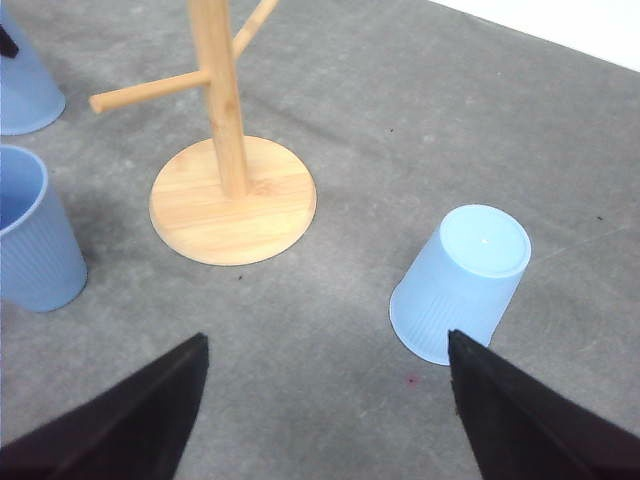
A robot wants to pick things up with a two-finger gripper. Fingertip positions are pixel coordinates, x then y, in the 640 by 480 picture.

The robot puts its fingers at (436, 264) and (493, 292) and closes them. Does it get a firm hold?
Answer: No

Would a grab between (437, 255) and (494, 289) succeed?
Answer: No

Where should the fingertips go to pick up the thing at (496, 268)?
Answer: [[410, 240], [525, 306]]

